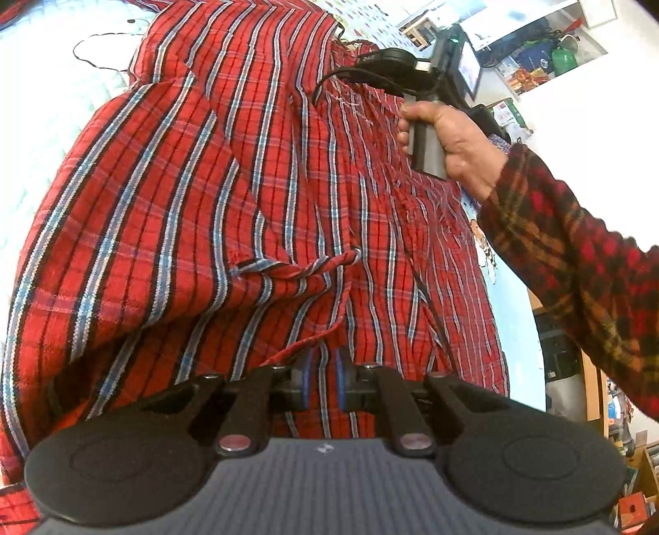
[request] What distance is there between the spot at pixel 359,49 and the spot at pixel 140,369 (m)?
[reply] 0.560 meters or so.
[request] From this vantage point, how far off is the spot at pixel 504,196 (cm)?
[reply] The spot at pixel 504,196 sits about 22.7 centimeters away.
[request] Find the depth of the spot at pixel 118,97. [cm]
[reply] It's 12.2 centimeters away.
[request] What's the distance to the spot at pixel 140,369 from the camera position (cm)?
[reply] The camera is 10.8 centimeters from the spot at pixel 140,369.
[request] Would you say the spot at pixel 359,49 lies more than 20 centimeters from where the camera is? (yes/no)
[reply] Yes.
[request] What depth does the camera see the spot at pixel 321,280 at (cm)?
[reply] Around 18.3 centimeters.
